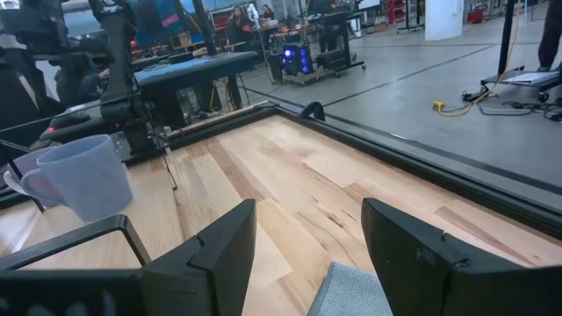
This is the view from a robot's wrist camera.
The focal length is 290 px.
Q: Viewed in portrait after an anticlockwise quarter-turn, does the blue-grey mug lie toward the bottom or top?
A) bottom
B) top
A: A) bottom
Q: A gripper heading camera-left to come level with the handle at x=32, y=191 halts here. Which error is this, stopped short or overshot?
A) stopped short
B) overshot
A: A) stopped short
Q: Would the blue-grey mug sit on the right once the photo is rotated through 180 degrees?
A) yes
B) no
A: A) yes
